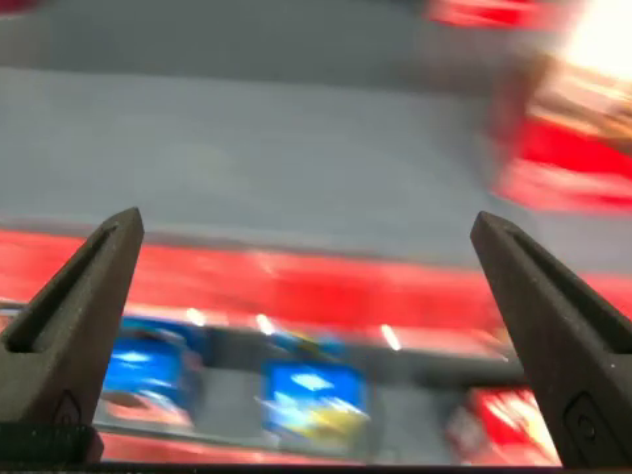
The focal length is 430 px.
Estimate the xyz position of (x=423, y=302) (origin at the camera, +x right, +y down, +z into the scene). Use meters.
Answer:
(0.051, 0.031, 0.212)

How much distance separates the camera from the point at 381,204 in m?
0.22

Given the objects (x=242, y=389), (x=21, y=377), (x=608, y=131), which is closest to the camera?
(x=21, y=377)

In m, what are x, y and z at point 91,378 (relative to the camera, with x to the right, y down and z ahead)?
(-0.046, 0.029, 0.085)

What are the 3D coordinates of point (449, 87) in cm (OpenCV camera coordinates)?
(8.6, -9.7, 28.5)

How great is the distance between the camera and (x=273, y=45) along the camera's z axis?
1.033 ft

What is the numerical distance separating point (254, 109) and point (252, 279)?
0.12 meters

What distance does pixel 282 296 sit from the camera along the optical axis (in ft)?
0.71

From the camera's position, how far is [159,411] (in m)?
0.45

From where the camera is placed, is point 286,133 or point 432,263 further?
point 286,133

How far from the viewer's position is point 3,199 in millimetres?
214

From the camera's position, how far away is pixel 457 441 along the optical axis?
43.0 cm

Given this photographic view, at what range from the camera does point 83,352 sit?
81mm

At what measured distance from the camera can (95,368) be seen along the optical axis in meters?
0.09

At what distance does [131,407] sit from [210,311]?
307mm

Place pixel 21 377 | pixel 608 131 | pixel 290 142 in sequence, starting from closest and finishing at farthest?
pixel 21 377
pixel 608 131
pixel 290 142

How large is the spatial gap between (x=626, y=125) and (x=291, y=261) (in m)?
0.16

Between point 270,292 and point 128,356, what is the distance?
0.939 feet

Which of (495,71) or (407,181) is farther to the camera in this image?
(495,71)

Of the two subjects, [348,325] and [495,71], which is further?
[495,71]

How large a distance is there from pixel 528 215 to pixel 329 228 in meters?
0.10

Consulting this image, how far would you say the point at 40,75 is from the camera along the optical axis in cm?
28.0
